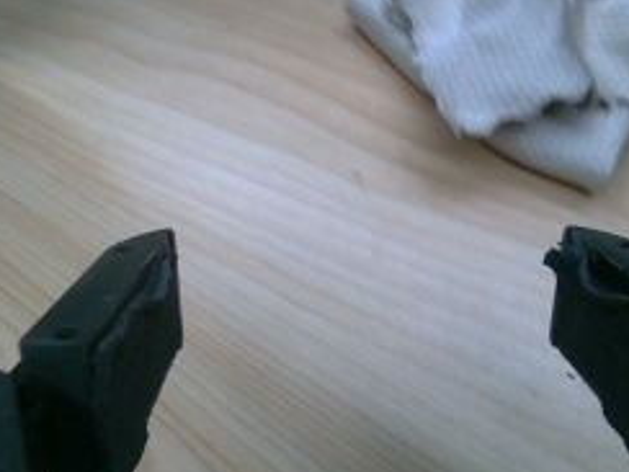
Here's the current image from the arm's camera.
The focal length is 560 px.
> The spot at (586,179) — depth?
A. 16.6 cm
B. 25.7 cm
A
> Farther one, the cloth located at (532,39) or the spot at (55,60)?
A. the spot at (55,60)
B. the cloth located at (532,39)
A
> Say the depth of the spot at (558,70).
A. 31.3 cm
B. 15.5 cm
B
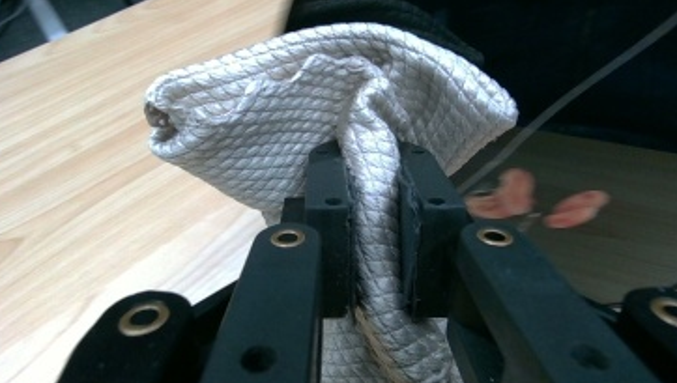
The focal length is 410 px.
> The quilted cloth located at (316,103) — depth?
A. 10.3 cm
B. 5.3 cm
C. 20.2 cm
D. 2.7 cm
A
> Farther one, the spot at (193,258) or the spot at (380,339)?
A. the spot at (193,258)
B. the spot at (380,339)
A
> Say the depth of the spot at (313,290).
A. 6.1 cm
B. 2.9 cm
A
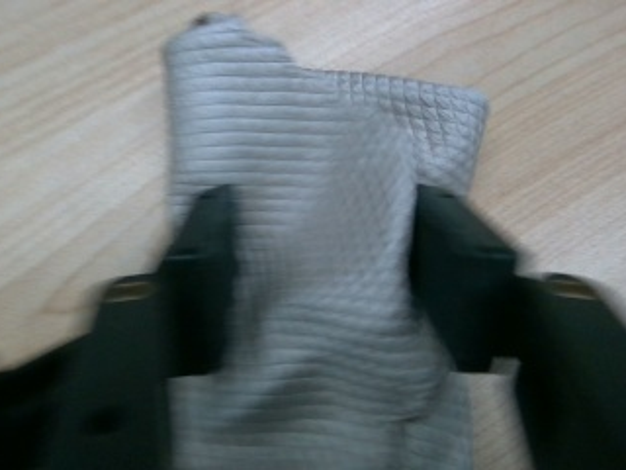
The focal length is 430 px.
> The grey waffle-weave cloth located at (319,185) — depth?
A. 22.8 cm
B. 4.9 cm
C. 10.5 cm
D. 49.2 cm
C
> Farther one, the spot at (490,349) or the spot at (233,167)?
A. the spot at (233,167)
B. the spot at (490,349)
A
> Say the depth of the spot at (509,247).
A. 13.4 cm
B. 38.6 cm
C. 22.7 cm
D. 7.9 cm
D
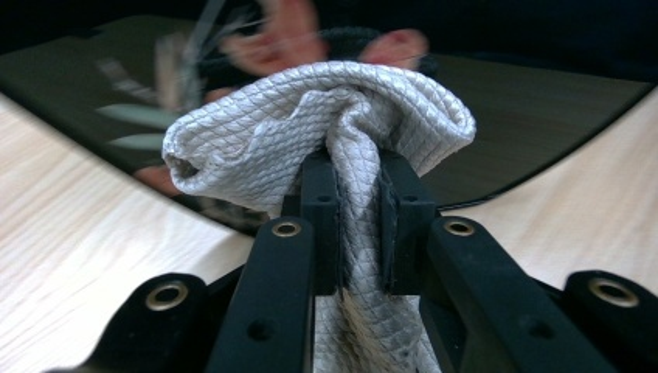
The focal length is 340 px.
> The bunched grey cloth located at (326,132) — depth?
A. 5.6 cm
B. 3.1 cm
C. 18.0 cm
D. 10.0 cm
D
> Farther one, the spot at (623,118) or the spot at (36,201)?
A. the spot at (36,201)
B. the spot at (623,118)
B
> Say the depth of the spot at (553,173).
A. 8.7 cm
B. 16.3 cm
B
